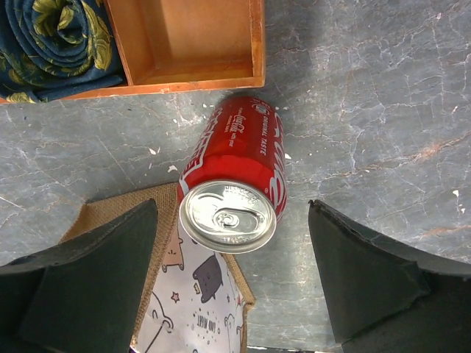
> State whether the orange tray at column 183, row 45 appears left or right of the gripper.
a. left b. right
a
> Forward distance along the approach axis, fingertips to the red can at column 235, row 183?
0.3 inches
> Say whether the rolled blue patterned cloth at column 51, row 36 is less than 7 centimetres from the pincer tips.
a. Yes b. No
b
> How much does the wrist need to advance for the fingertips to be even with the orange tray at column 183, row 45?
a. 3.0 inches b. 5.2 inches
b
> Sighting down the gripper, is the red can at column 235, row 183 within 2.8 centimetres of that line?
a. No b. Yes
b
